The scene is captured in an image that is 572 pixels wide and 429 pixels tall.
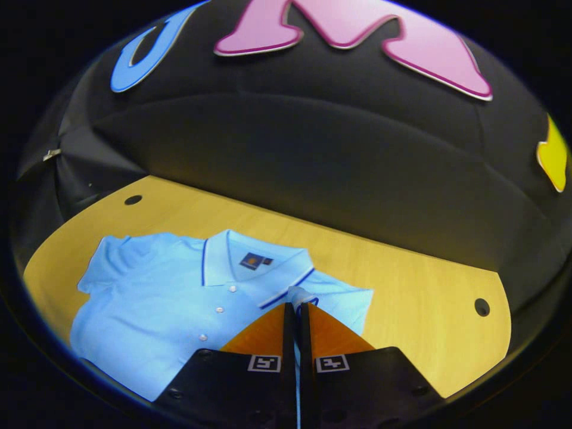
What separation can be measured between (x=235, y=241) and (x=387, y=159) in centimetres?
26.0

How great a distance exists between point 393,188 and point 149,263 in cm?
38.3

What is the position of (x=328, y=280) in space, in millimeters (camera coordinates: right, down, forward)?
(58, 103, 244)

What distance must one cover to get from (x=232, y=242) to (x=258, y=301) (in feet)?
0.40

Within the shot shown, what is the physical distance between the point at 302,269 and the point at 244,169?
0.21 meters

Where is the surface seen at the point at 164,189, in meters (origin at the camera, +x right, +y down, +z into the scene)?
(-0.333, -0.078, 0.439)

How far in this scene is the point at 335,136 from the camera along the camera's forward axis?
21.4cm

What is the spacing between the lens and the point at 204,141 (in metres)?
0.29

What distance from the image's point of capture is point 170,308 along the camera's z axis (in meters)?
0.17

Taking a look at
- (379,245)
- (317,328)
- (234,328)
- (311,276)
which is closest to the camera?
(317,328)

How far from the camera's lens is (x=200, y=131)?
27.8cm

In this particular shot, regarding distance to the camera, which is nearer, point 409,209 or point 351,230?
point 409,209

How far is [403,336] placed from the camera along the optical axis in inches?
5.95

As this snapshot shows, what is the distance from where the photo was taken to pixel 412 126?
0.16 m

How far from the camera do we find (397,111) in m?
0.16

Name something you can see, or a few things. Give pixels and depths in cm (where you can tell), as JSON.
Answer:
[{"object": "collar", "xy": [246, 262], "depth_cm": 26.2}, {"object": "sleeve", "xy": [350, 304]}]

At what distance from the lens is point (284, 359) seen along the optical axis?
61 millimetres

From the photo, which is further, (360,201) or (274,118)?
(360,201)
